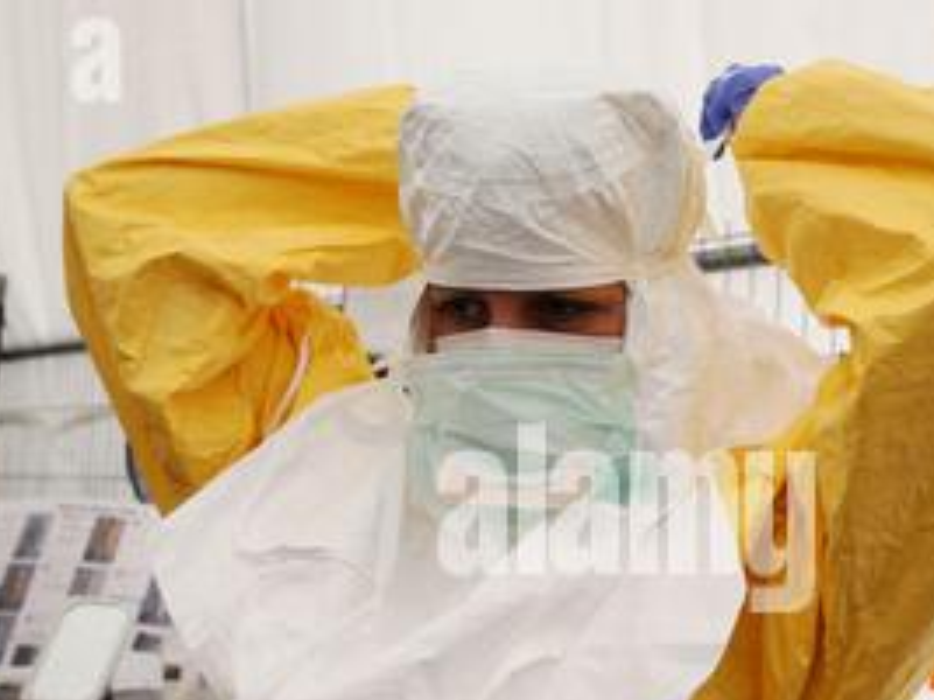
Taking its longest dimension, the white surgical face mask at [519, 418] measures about 0.16 m.
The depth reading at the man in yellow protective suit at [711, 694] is 1.41 m.
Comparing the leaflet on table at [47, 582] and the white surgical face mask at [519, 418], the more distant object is the leaflet on table.
